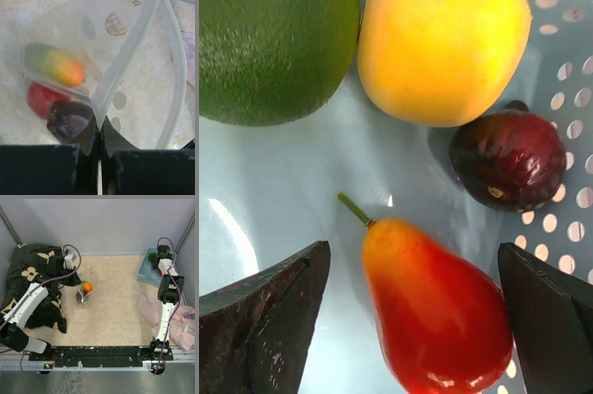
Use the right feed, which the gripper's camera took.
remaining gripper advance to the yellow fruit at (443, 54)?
about 0.8 inches

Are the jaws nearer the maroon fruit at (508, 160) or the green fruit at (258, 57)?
the maroon fruit

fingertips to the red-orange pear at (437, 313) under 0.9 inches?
no

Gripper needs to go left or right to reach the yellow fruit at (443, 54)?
right

